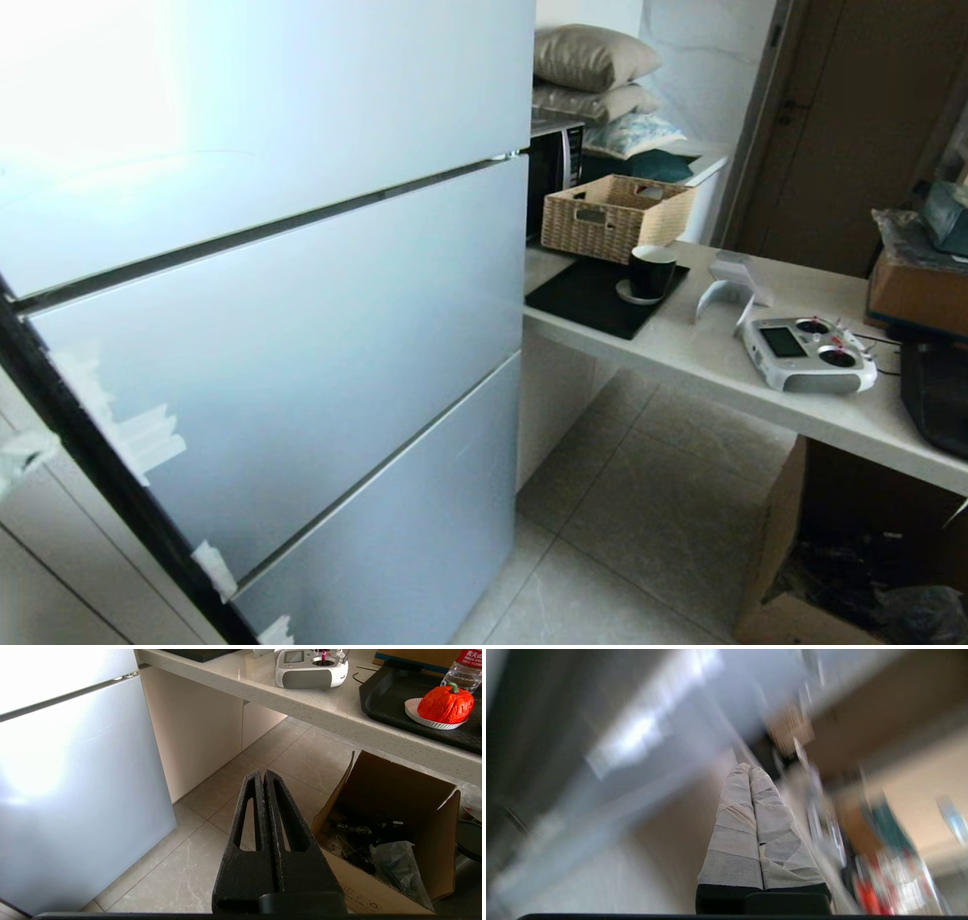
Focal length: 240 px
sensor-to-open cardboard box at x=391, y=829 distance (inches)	44.2
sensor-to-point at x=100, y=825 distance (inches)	33.5
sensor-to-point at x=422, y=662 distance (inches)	24.4
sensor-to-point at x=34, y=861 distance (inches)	28.3
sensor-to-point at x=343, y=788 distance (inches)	48.7
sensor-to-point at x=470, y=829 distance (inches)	36.0
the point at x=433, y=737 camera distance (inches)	16.4
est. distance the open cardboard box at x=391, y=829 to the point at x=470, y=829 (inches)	10.7
